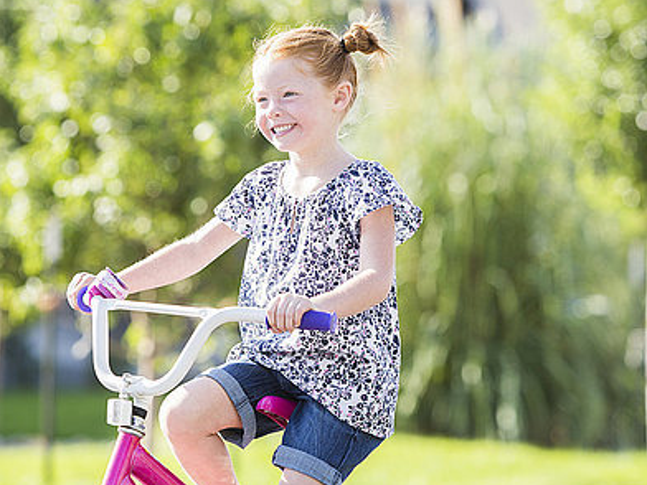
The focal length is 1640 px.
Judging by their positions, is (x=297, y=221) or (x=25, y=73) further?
(x=25, y=73)

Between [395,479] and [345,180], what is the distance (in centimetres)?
670

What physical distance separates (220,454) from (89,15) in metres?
6.18

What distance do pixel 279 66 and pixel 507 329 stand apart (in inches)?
384

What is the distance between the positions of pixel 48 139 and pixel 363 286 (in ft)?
20.8

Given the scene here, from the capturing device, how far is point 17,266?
44.4 feet

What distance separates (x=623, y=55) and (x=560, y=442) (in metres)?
3.52

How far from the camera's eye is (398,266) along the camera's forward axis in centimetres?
1342

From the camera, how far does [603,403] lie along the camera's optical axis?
44.5ft

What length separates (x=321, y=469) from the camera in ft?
12.3

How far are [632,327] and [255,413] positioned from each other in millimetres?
11102

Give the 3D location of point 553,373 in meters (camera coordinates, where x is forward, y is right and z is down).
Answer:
(13.27, 1.86, 1.06)

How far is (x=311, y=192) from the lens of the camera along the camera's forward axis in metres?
3.90

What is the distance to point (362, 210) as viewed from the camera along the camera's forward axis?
3.81 meters

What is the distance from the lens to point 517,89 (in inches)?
551

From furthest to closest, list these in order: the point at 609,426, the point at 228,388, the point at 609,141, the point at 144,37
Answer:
the point at 609,426
the point at 609,141
the point at 144,37
the point at 228,388

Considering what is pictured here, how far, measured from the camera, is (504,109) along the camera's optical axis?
539 inches

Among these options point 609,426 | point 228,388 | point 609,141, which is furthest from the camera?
point 609,426

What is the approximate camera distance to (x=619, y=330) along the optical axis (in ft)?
46.4

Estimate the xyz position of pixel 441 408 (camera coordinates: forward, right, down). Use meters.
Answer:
(13.21, 0.95, 1.33)

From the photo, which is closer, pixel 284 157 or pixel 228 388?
pixel 228 388

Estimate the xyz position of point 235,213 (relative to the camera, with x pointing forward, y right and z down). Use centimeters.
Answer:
(406, -22, -7)
